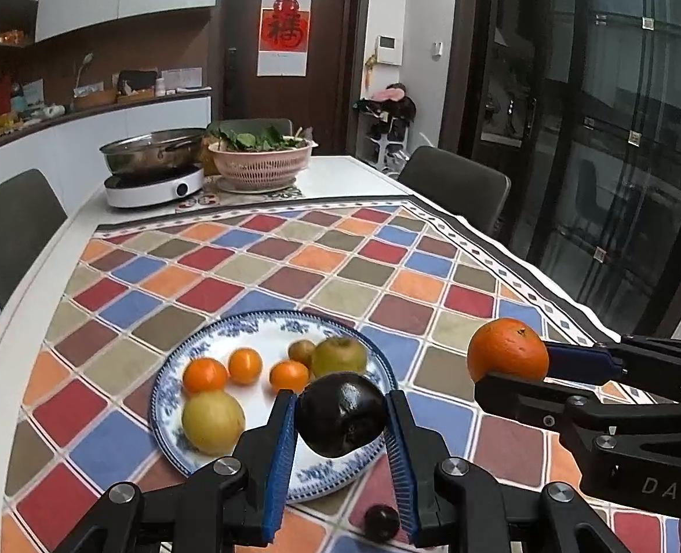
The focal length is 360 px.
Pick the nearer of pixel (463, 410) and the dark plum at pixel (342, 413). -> The dark plum at pixel (342, 413) is the nearer one.
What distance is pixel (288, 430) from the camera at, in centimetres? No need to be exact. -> The depth is 10 centimetres.
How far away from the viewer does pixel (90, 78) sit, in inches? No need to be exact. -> Depth: 57 inches.
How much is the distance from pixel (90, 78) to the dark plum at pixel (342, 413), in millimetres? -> Roughly 2312 millimetres.
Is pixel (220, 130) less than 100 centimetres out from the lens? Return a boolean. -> True
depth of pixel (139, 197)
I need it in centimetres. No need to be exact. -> Somewhere near 66 centimetres.
